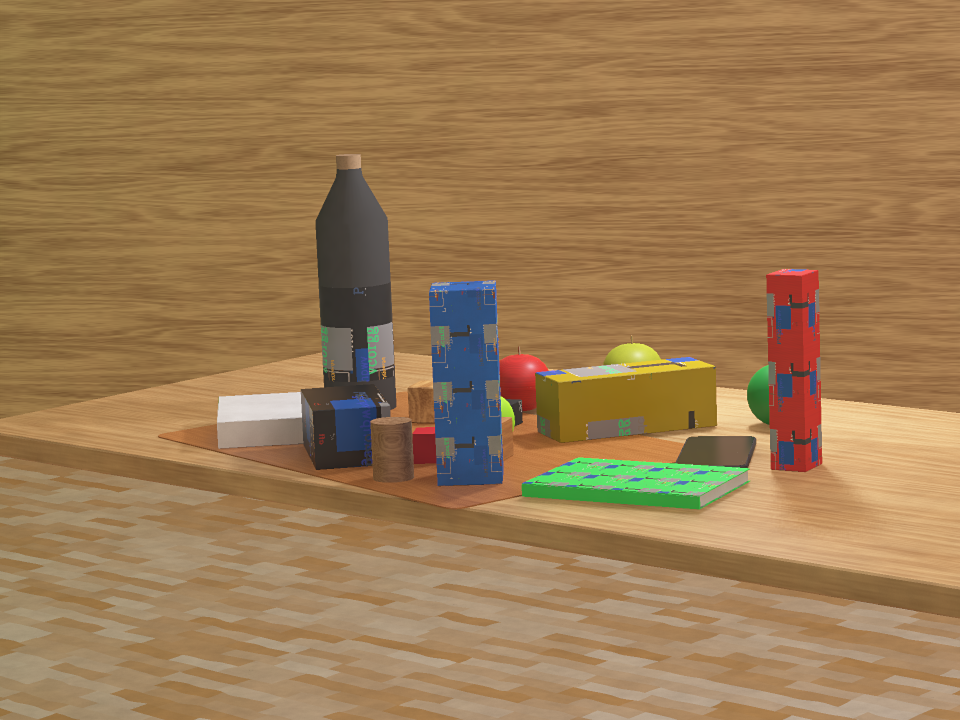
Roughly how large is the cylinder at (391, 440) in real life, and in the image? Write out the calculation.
True span ≈ 6.8 cm
Opposite edges: (390, 417), (394, 481)
Span in pixels = √((394 − 390)² + (481 − 417)²) = 64 px
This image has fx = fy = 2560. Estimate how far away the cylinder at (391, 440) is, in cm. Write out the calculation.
Depth = focal length × true span ÷ span in pixels = 2560 × 6.8 ÷ 64 = 272.0 cm
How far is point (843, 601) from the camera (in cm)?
477.3
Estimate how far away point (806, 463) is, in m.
2.68
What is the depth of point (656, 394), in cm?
290.5
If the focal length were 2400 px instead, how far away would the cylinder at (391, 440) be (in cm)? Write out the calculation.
Depth = focal length × true span ÷ span in pixels = 2400 × 6.8 ÷ 64 = 255.0 cm
